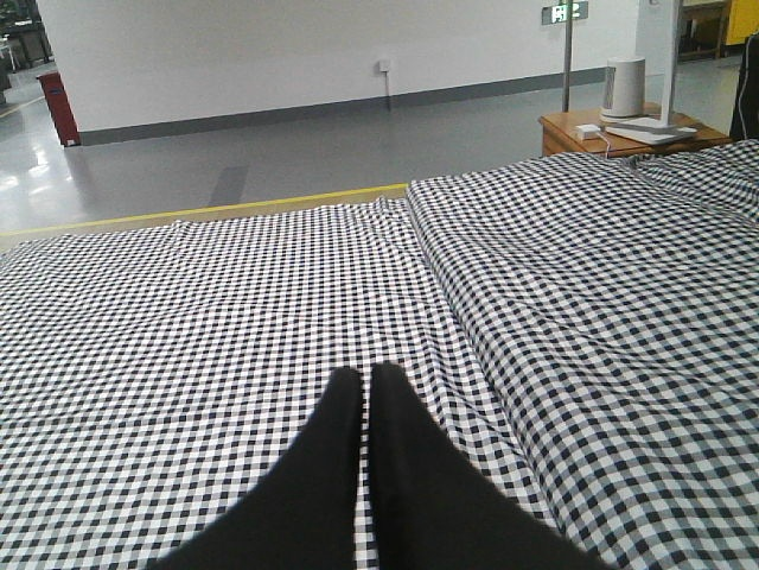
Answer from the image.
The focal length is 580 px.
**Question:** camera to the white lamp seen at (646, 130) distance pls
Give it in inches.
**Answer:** 68.1 in

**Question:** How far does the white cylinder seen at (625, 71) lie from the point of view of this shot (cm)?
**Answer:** 182.7 cm

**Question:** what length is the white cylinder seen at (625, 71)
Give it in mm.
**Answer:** 183 mm

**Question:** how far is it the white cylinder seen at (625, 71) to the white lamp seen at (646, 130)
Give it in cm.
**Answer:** 22.5 cm

